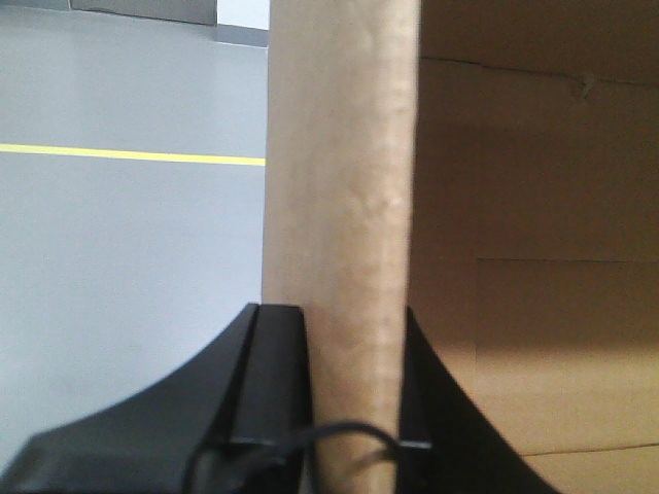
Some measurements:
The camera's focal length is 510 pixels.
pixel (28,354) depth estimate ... 146.4 cm.
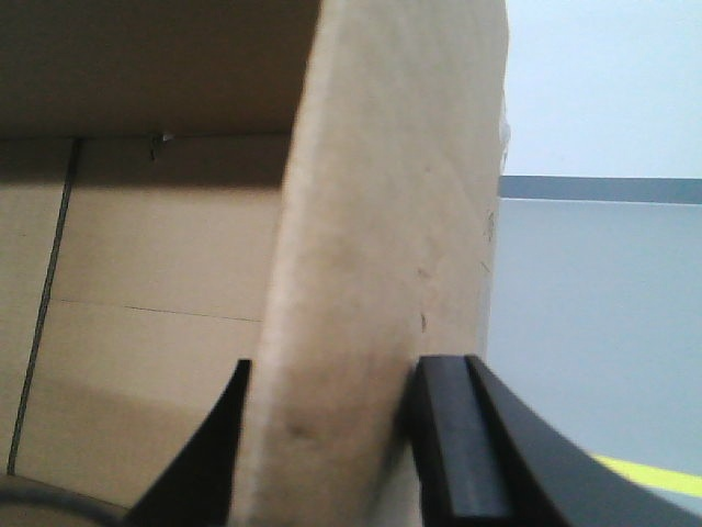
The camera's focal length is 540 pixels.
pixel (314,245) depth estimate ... 7.9 cm.
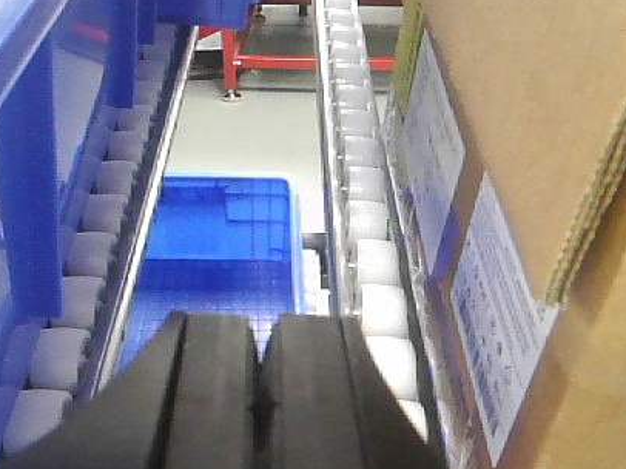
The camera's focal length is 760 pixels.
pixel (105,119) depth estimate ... 44.7 cm.
